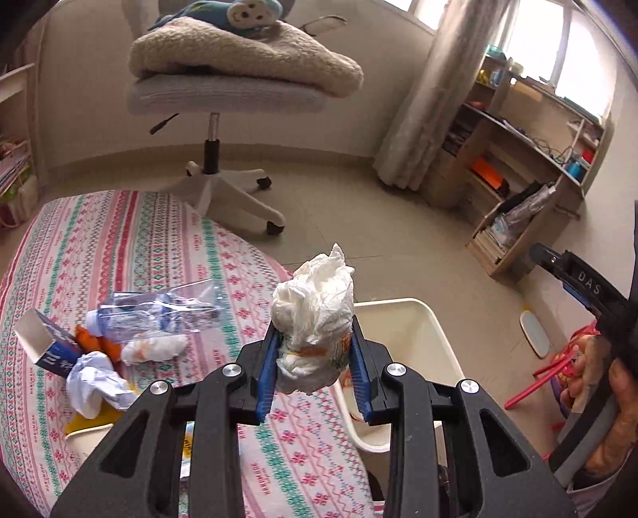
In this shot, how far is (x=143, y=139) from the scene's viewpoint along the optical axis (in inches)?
34.69

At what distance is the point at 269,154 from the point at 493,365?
1458 millimetres

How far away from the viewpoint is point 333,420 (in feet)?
0.813

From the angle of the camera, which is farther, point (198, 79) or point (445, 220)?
point (445, 220)

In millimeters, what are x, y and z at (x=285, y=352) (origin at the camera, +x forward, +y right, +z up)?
(96, -12, -36)

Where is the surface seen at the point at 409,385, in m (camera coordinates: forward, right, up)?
(0.065, 0.029, -0.038)

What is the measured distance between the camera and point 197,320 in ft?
0.781

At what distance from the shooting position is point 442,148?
1.246 meters

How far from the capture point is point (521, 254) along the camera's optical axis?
1109mm

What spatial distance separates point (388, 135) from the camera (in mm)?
1236

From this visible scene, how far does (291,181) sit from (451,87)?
3.358 feet

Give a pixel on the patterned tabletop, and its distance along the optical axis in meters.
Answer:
(131, 239), 0.343 meters

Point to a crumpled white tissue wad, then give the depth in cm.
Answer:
[315, 314], 9.0 cm

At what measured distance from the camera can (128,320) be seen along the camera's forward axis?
9.26 inches

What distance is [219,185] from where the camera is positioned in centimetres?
73.9

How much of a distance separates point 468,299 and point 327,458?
3.125 feet

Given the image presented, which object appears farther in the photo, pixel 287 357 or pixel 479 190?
pixel 479 190

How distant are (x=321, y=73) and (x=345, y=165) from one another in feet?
3.435

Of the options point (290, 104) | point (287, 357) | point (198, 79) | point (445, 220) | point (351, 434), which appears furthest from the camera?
point (445, 220)
